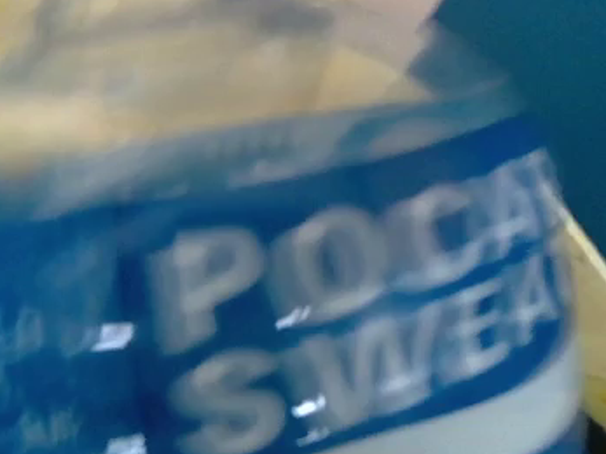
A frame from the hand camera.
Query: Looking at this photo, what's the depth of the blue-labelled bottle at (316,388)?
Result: approx. 5.1 centimeters
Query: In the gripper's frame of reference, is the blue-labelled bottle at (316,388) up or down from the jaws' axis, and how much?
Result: up 3.4 centimeters
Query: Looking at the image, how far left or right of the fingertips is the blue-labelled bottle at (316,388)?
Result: right 0.4 centimeters
